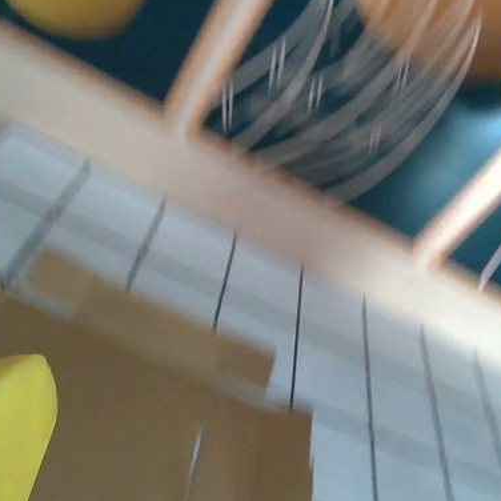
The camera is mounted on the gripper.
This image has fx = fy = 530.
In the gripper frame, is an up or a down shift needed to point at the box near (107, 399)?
down
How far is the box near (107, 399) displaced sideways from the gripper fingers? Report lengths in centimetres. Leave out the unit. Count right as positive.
-17
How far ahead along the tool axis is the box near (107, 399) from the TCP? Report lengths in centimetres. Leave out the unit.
24
